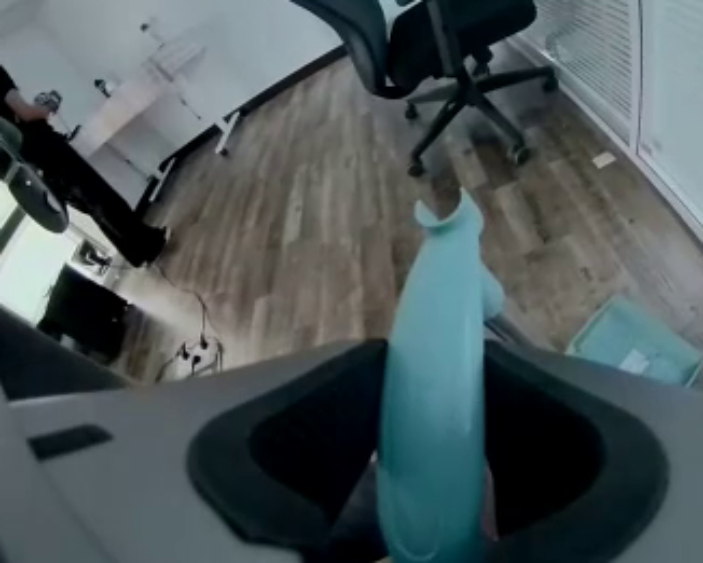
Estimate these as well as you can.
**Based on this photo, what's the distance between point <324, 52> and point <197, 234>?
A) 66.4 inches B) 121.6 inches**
A

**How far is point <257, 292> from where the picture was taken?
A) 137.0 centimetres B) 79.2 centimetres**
A

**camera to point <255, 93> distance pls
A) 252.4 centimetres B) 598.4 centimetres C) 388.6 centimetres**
A

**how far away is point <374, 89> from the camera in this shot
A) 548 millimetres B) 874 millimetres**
B

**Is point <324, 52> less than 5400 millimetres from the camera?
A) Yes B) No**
A

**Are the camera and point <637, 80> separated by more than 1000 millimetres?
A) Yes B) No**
B

